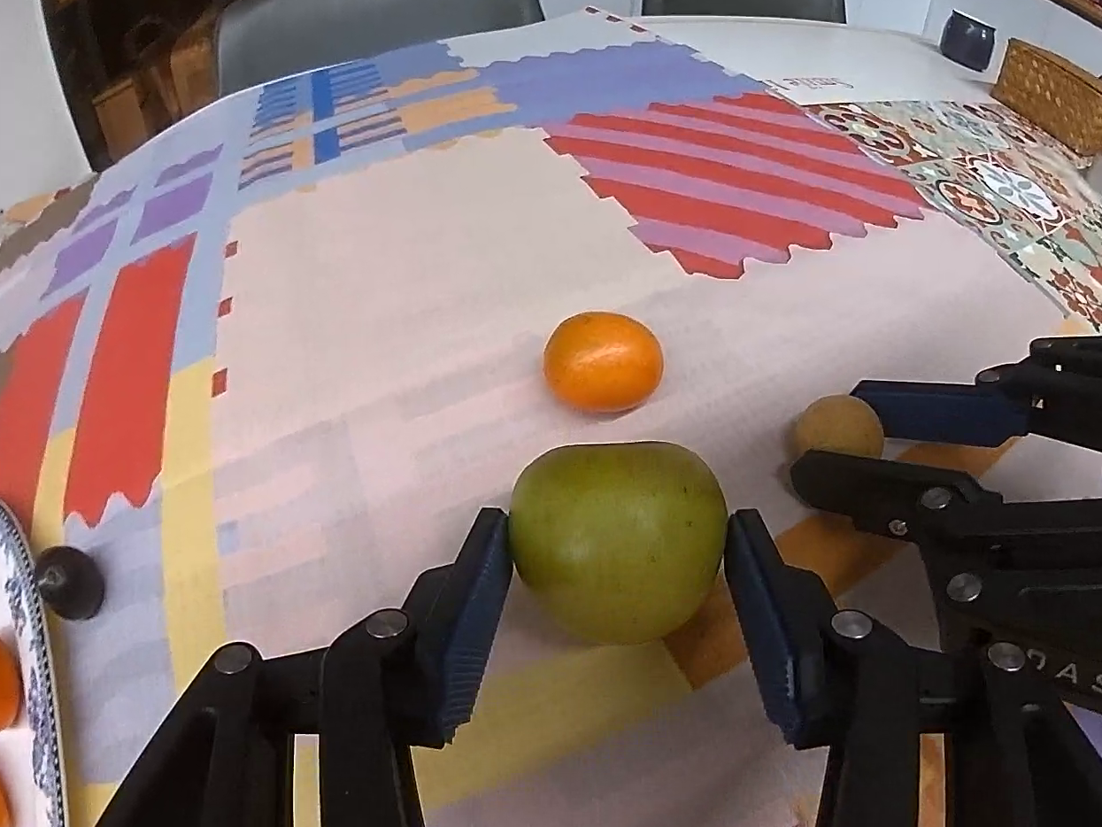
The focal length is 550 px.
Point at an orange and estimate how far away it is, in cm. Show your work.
Pixel: (602, 359)
Opposite edges: (543, 362), (663, 362)
Size in pixels = 663 - 543 = 120 px
Actual size ≈ 3.5 cm
Depth = focal length * actual size / size in pixels = 550 * 3.5 / 120 = 16.0 cm
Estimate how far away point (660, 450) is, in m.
0.112
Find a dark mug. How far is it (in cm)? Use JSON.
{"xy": [966, 42], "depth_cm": 59.3}
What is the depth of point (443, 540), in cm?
14.1
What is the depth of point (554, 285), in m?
0.209
